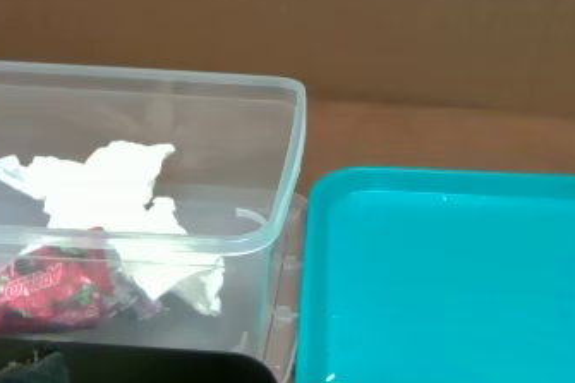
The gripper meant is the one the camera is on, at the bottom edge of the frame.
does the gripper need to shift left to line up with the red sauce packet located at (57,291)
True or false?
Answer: True
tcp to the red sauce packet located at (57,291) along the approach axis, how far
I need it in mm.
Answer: 131
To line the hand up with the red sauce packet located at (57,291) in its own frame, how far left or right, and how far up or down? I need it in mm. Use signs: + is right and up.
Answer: -126, -86
